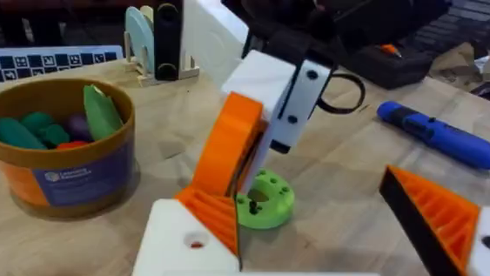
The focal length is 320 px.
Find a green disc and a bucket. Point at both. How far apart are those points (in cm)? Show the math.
Green disc: at (265, 213), depth ~ 35.4 cm
Bucket: at (68, 182), depth ~ 29.2 cm
Difference across the image ~ 19.1 cm
Depth difference = 35.4 - 29.2 = 6.2 cm
Total distance = sqrt(difference across the image**2 + depth difference**2) = sqrt(19.1**2 + 6.2**2) = 20.1 cm
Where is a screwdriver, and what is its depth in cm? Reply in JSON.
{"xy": [466, 147], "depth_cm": 51.0}
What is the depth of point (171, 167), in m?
0.419
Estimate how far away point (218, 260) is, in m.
0.103
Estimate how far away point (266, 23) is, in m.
0.219
